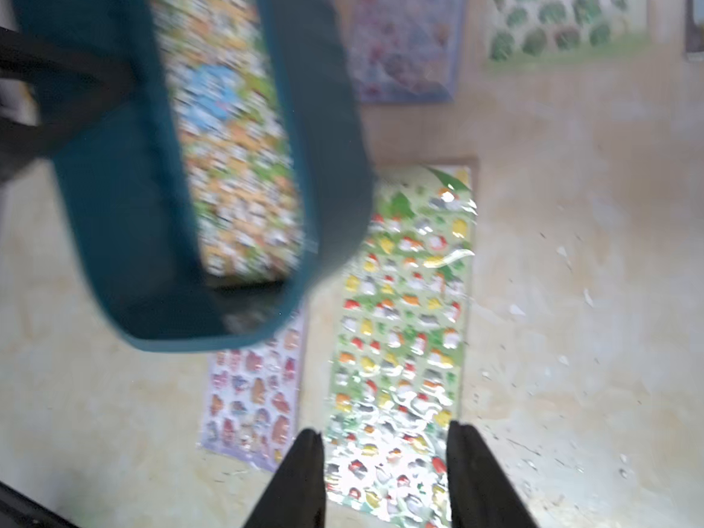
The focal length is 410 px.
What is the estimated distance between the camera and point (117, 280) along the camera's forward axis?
0.233 m

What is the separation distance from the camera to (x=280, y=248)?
0.711 ft

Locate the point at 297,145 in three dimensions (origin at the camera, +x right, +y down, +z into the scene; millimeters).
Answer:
(-17, -36, 129)

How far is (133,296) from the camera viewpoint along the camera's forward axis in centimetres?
23.5

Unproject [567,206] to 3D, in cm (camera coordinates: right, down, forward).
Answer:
(13.3, -3.4, 23.6)

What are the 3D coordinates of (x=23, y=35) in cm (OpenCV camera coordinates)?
(-15.5, -10.2, 19.8)

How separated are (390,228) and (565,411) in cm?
15.5

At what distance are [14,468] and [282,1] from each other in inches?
23.53

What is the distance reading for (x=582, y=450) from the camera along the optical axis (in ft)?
0.747

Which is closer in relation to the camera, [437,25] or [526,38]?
[526,38]

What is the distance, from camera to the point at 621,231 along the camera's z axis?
0.221m

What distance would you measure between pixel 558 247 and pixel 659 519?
0.459ft

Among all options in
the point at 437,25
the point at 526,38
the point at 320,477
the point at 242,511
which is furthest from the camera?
the point at 242,511

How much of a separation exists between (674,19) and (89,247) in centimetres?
34.8

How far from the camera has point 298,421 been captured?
0.327m

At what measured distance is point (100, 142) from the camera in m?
0.229

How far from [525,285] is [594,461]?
0.315 ft

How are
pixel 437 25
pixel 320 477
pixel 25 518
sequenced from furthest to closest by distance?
pixel 25 518 > pixel 437 25 > pixel 320 477

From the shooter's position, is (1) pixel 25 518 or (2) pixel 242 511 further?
(1) pixel 25 518

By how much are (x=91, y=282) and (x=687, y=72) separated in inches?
13.51

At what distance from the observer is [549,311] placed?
0.784 feet

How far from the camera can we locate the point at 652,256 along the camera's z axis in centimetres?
21.3
